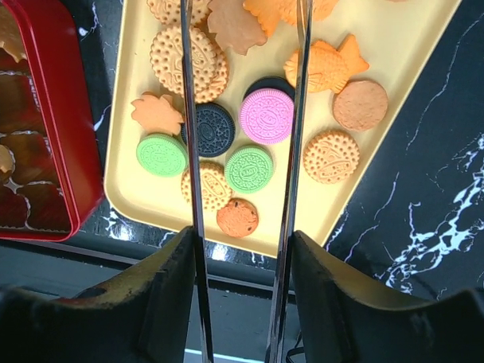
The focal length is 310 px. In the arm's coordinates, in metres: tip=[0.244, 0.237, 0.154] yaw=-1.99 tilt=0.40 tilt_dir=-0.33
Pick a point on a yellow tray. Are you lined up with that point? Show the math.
Yellow tray: at (397, 33)
Going straight down, the gripper lands at: (251, 146)
Offset right in the picture ~ 0.110 m
Offset up in the picture ~ 0.085 m
Picture right, in the arm's axes = (cos(yaw), sin(yaw)) = (cos(-1.99), sin(-1.99)) = (-0.407, -0.913)
Picture up, in the arm's axes = (-sin(yaw), cos(yaw)) = (0.913, -0.407)
Move = offset right * picture right + offset up * picture up = 0.110 * (-0.407, -0.913) + 0.085 * (0.913, -0.407) = (0.033, -0.135) m
New position = tip + move = (0.244, 0.237) + (0.033, -0.135) = (0.277, 0.102) m
Distance to move = sqrt(0.033**2 + (-0.135)**2) = 0.139 m
Lined up (within 0.02 m)? 0.139 >= 0.02, so no
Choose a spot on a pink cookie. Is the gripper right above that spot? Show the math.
Pink cookie: at (266, 115)
Going straight down, the gripper lands at: (251, 146)
Offset right in the picture ~ 0.012 m
Offset up in the picture ~ 0.029 m
Picture right, in the arm's axes = (cos(yaw), sin(yaw)) = (cos(-1.99), sin(-1.99)) = (-0.407, -0.913)
Picture up, in the arm's axes = (-sin(yaw), cos(yaw)) = (0.913, -0.407)
Move = offset right * picture right + offset up * picture up = 0.012 * (-0.407, -0.913) + 0.029 * (0.913, -0.407) = (0.022, -0.023) m
New position = tip + move = (0.244, 0.237) + (0.022, -0.023) = (0.266, 0.214) m
Distance to move = sqrt(0.022**2 + (-0.023)**2) = 0.032 m
Lined up (within 0.02 m)? 0.032 >= 0.02, so no
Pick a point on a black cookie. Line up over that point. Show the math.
Black cookie: at (215, 122)
Going straight down, the gripper lands at: (251, 146)
Offset right in the picture ~ -0.029 m
Offset up in the picture ~ 0.021 m
Picture right, in the arm's axes = (cos(yaw), sin(yaw)) = (cos(-1.99), sin(-1.99)) = (-0.407, -0.913)
Picture up, in the arm's axes = (-sin(yaw), cos(yaw)) = (0.913, -0.407)
Move = offset right * picture right + offset up * picture up = -0.029 * (-0.407, -0.913) + 0.021 * (0.913, -0.407) = (0.031, 0.018) m
New position = tip + move = (0.244, 0.237) + (0.031, 0.018) = (0.275, 0.255) m
Distance to move = sqrt(0.031**2 + 0.018**2) = 0.036 m
Lined up to begin with (within 0.02 m)? 0.036 >= 0.02, so no
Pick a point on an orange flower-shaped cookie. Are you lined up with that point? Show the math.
Orange flower-shaped cookie: at (154, 113)
Going straight down, the gripper lands at: (251, 146)
Offset right in the picture ~ -0.075 m
Offset up in the picture ~ 0.031 m
Picture right, in the arm's axes = (cos(yaw), sin(yaw)) = (cos(-1.99), sin(-1.99)) = (-0.407, -0.913)
Picture up, in the arm's axes = (-sin(yaw), cos(yaw)) = (0.913, -0.407)
Move = offset right * picture right + offset up * picture up = -0.075 * (-0.407, -0.913) + 0.031 * (0.913, -0.407) = (0.059, 0.056) m
New position = tip + move = (0.244, 0.237) + (0.059, 0.056) = (0.303, 0.293) m
Distance to move = sqrt(0.059**2 + 0.056**2) = 0.081 m
Lined up (within 0.02 m)? 0.081 >= 0.02, so no
